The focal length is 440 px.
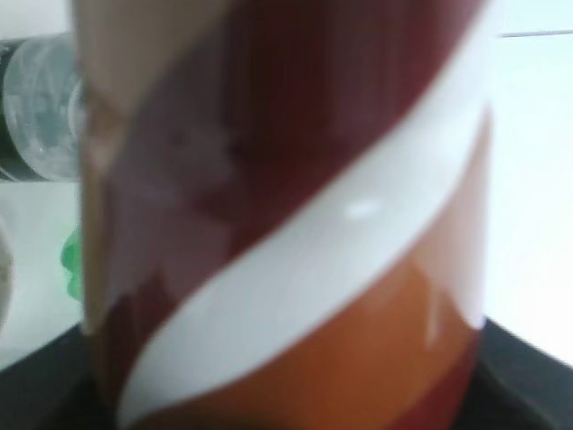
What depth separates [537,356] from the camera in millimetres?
74

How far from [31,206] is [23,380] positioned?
0.751 ft

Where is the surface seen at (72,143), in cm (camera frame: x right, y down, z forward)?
(-7.8, -2.6, 16.2)

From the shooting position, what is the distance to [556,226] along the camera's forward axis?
397mm

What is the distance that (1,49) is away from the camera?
0.15 m

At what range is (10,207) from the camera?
9.89 inches

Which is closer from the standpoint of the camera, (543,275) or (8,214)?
(8,214)

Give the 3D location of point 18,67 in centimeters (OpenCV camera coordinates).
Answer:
(-9.0, -5.0, 14.8)

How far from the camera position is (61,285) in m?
0.29

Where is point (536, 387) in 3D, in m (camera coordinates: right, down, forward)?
(0.037, 0.025, 0.066)

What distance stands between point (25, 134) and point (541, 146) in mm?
393

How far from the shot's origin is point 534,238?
0.40 m

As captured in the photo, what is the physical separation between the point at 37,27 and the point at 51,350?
25.2 centimetres

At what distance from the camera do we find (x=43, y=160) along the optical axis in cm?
16.3

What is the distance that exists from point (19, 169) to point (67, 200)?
0.461 feet

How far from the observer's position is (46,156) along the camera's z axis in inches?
6.36

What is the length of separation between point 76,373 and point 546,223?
420 millimetres

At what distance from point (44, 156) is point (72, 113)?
0.02 m

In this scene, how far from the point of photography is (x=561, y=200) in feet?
1.29
